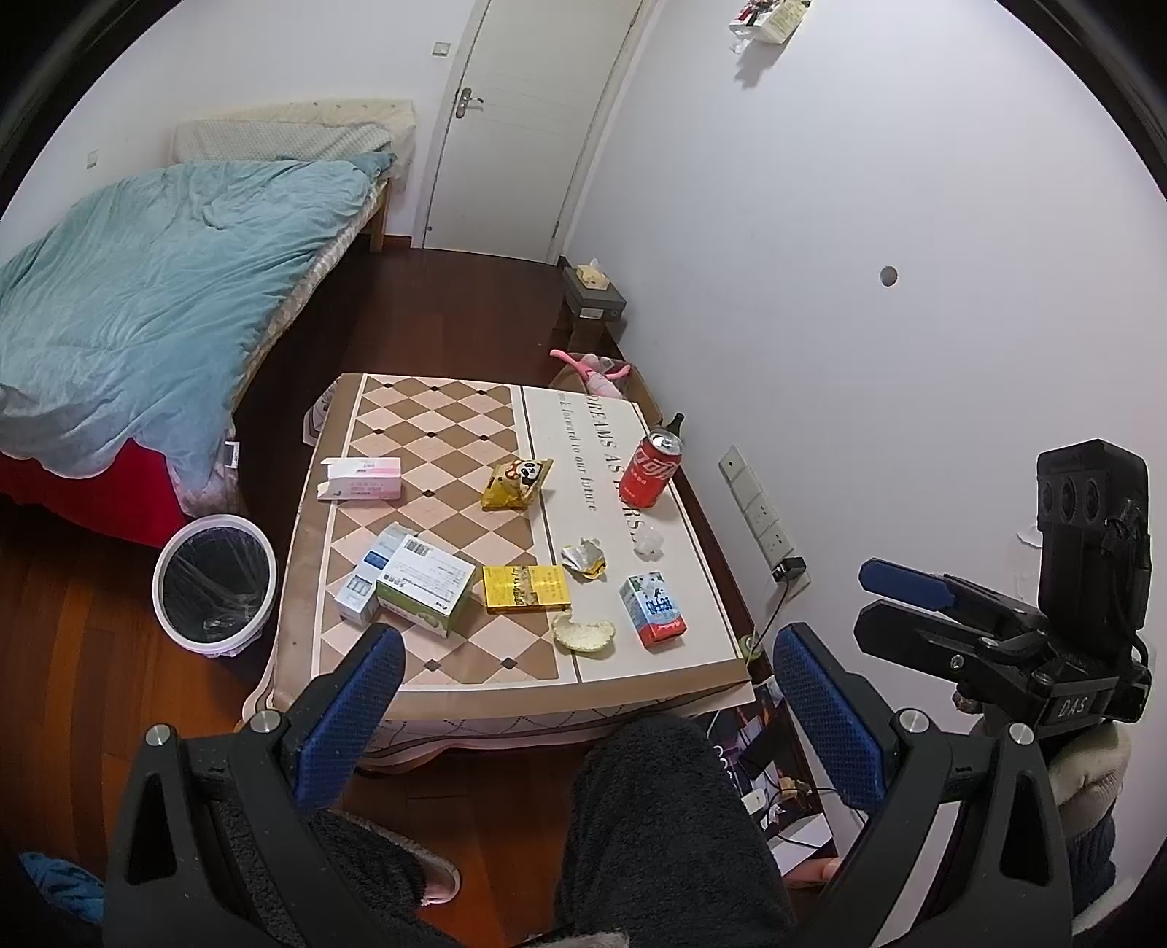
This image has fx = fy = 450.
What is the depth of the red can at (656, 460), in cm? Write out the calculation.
Actual span ≈ 6.3 cm
Opposite edges: (637, 449), (675, 472)
Span in the image = √((675 − 637)² + (472 − 449)²) = 44 px
Depth = focal length × actual span ÷ span in the image = 450 × 6.3 ÷ 44 = 64.4 cm
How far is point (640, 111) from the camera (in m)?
1.616
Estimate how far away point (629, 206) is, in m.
1.752
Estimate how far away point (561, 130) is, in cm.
193.1
